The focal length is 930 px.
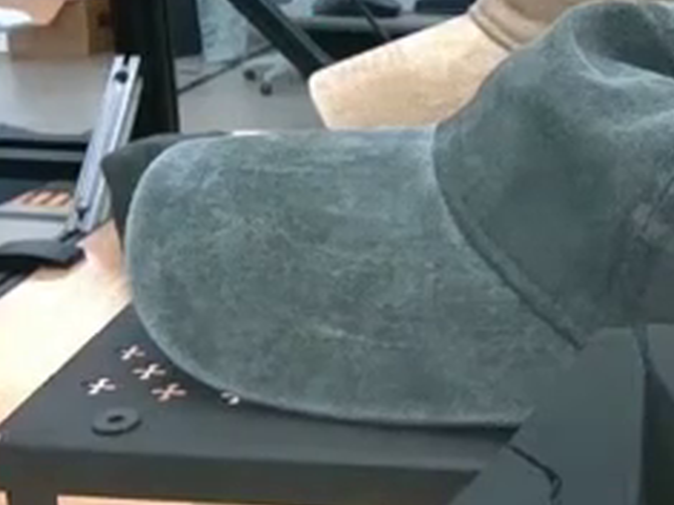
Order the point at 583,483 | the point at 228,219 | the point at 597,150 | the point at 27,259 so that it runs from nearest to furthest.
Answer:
the point at 583,483
the point at 597,150
the point at 228,219
the point at 27,259

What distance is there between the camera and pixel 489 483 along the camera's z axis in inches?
2.64

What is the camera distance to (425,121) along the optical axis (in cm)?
35.0

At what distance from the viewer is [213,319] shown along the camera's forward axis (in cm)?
22.2

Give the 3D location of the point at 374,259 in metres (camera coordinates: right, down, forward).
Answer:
(0.010, 0.002, 0.219)

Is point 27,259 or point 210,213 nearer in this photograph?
point 210,213

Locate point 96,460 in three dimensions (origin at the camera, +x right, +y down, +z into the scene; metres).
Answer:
(-0.047, 0.042, 0.207)

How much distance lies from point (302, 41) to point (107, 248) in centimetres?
21.8

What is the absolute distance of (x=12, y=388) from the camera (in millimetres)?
517

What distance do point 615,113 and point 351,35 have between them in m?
1.118

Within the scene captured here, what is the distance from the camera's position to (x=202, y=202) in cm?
24.2

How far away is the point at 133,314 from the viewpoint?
0.253m

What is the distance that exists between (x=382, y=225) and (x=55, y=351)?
14.62 inches

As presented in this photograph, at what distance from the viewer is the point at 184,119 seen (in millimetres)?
847

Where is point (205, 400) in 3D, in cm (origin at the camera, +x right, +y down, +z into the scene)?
(-2.7, 3.2, 21.9)

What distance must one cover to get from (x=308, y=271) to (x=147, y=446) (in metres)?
0.050

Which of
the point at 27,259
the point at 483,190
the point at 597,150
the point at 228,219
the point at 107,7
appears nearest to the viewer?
the point at 597,150

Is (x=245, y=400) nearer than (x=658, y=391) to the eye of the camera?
No

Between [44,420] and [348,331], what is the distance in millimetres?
66

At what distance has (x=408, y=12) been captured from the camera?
4.259ft

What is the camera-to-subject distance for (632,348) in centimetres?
9.3

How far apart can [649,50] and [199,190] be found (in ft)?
0.389

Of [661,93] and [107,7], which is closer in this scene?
[661,93]
